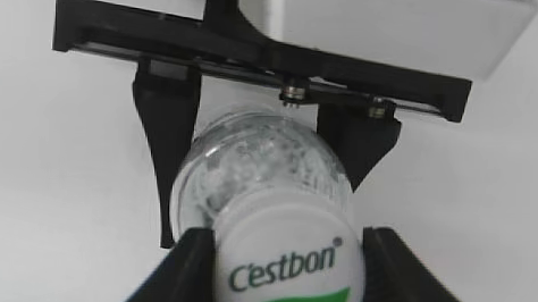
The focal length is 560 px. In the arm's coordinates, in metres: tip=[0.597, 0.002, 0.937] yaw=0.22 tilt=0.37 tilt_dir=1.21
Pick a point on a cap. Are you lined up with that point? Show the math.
Cap: pixel (289, 284)
Where the gripper would land: (290, 272)
Gap right in the image ≈ -0.003 m
Gap up in the image ≈ 0.002 m
Image right, in the arm's axes = (cos(yaw), sin(yaw)) = (cos(0.22), sin(0.22)) = (0.976, 0.218)
Image up, in the arm's axes = (-sin(yaw), cos(yaw)) = (-0.218, 0.976)
Move = gap right * image right + gap up * image up = -0.003 * (0.976, 0.218) + 0.002 * (-0.218, 0.976) = (-0.003, 0.001) m
Goal = tip + move = (0.597, 0.002) + (-0.003, 0.001) = (0.594, 0.003) m
Distance to move = sqrt((-0.003)^2 + 0.001^2) = 0.003 m
Lined up (within 0.02 m)? 0.003 < 0.02, so yes
